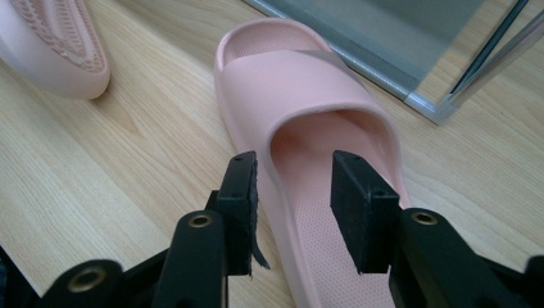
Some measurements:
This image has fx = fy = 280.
How far is the spot at pixel (508, 157) away from the spot at pixel (285, 76) (metres)? About 0.196 meters apart.
Find the distance between the spot at pixel (141, 37) and the camera. In metres, please. Roughly 0.270 meters from the viewpoint.
Where along the depth axis is the spot at pixel (69, 188), counting from the camera (metres)? About 0.214 meters from the camera.
Find the distance between the spot at pixel (508, 157) and the camera. In metres, please. About 0.221 meters.
Say which is more distant from the camera: the spot at pixel (308, 46) or the spot at pixel (363, 105). The spot at pixel (308, 46) is the farther one.
Of the spot at pixel (285, 76) and the spot at pixel (370, 243), which has the smaller depth? The spot at pixel (370, 243) sits closer.
Checking: how far is the spot at pixel (308, 46) from the spot at pixel (141, 37) (metres)? They're about 0.165 meters apart.
